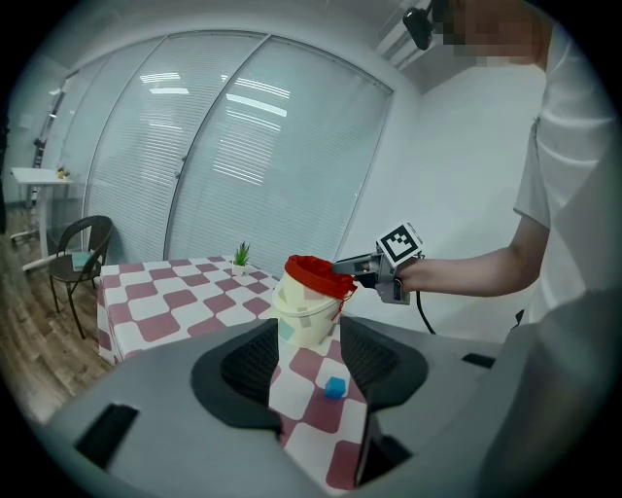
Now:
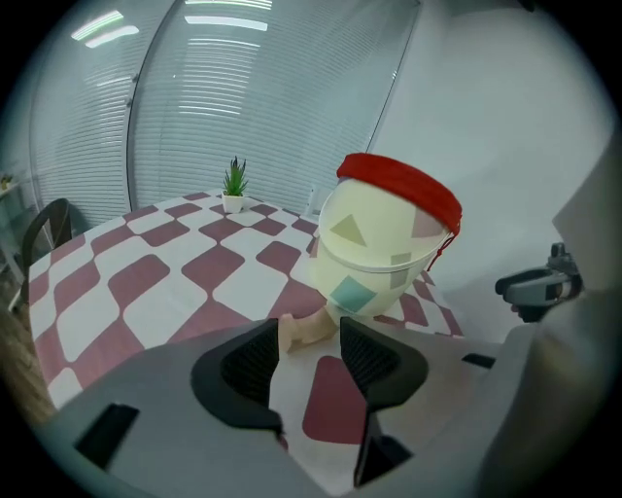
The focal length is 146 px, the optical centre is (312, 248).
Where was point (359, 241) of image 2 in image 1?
[284, 301]
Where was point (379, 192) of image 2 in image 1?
[291, 280]
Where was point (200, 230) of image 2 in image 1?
[215, 283]
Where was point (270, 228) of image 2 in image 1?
[258, 288]
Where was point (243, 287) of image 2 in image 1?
[231, 316]
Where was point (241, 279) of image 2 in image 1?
[231, 312]
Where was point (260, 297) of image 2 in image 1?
[238, 322]
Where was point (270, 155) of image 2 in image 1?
[271, 234]
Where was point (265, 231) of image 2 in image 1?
[254, 290]
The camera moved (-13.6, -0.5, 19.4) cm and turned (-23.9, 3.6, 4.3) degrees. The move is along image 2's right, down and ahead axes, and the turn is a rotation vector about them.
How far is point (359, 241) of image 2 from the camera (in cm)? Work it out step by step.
In image 1: (284, 301)
Lens distortion: small
Without the rotation = (284, 301) rotated by (23.9, -3.6, -4.3) degrees = (278, 240)
Shift in x = 278 - 359 = -81 px
Pixels from centre = 278 - 312 = -34 px
Depth = (focal length · move right - pixels from centre · move ahead) / shift = (146 · (-13.6) - (-34) · 19.4) / (-81) = (-1985.6 - (-659.6)) / (-81) = -1326 / (-81) = 16.4 cm
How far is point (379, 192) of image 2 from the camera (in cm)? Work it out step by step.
In image 1: (291, 280)
Lens distortion: too large to triangulate
Depth by eye ≈ 13.5 cm
